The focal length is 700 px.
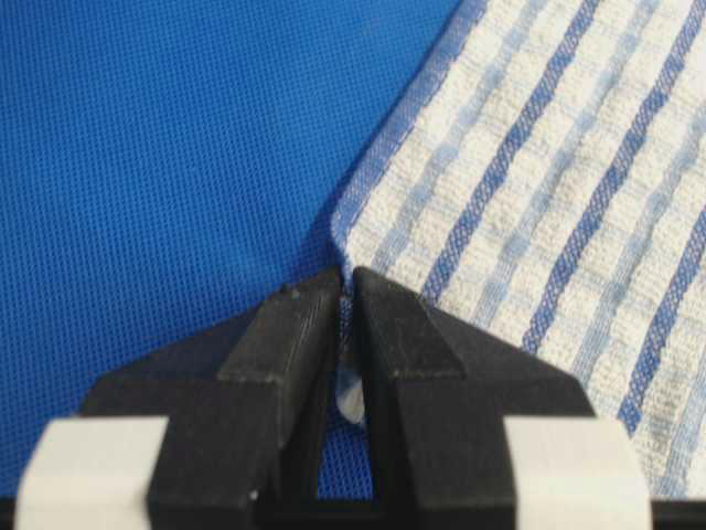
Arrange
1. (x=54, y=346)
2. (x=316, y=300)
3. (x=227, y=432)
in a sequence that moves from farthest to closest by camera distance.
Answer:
1. (x=54, y=346)
2. (x=316, y=300)
3. (x=227, y=432)

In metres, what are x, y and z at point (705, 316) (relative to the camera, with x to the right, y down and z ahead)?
(0.089, 0.014, 0.170)

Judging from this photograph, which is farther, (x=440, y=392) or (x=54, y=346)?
(x=54, y=346)

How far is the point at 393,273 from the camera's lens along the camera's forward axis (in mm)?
167

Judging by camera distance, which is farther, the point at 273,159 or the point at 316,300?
the point at 273,159

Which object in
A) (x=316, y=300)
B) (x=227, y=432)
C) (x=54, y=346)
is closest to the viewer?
(x=227, y=432)

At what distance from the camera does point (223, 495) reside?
0.066m

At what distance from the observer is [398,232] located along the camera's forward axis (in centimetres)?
17.0

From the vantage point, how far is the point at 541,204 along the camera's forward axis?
17.4 centimetres

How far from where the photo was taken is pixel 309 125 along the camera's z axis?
176 millimetres

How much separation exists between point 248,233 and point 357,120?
0.131 feet

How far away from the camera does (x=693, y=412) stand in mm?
163

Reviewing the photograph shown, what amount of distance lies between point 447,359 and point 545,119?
104 millimetres

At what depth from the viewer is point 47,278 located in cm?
16.3

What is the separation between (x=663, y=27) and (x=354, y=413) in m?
0.133

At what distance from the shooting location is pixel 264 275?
16.7cm

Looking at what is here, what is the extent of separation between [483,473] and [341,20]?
142mm

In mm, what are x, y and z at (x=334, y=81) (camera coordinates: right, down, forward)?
(-1, -46, 179)

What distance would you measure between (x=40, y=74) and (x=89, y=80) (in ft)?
0.041

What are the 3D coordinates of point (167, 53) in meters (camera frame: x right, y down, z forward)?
(-0.044, -0.053, 0.178)

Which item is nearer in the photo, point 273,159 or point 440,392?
point 440,392

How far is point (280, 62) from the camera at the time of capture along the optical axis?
0.180 metres
